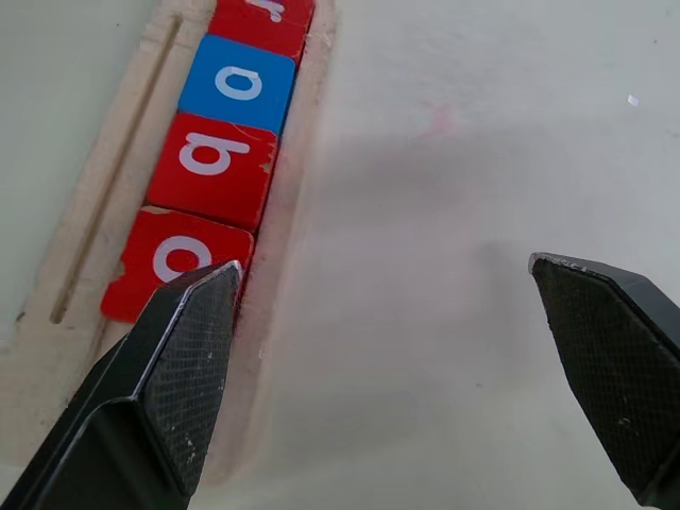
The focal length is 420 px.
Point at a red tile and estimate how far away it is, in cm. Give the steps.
Location: (214, 170)
Edges: (161, 154), (269, 184)
Size in pixels = √((269 − 161)² + (184 − 154)²) = 112 px
Actual size ≈ 3.2 cm
Depth = focal length × actual size ÷ size in pixels = 420 × 3.2 ÷ 112 = 12.0 cm
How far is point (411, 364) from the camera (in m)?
0.12
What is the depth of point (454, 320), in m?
0.12
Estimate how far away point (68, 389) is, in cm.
10.0
